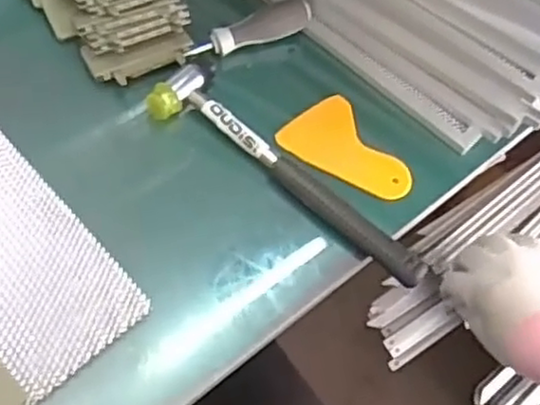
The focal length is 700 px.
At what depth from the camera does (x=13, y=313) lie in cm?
45.3

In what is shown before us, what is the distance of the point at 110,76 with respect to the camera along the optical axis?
0.543 metres

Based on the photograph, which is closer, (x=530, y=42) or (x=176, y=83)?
(x=530, y=42)

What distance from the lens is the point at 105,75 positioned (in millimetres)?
541

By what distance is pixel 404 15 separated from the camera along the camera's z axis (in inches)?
21.37

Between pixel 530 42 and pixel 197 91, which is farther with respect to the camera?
pixel 197 91

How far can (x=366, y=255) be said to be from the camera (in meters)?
0.517

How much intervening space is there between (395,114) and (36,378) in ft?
1.188

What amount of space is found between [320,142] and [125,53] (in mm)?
170

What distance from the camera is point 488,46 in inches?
20.07

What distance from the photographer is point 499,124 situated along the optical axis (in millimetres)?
553

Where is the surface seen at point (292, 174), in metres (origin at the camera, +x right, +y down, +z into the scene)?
(0.017, -0.021, 0.521)

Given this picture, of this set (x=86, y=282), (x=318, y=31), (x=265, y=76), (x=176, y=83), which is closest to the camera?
(x=86, y=282)

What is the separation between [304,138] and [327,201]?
6.6 centimetres

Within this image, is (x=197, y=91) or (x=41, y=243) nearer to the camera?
(x=41, y=243)

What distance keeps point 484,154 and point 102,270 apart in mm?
319

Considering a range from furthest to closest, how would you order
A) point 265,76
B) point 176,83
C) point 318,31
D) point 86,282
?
1. point 265,76
2. point 318,31
3. point 176,83
4. point 86,282

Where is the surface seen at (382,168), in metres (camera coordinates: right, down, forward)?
(0.087, -0.027, 0.550)

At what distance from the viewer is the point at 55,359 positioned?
0.445 m

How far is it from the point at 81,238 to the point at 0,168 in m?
0.082

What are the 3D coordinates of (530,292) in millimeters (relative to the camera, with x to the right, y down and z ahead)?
(206, 71, 574)

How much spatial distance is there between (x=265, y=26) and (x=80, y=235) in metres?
0.235

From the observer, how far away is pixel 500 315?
58.4cm
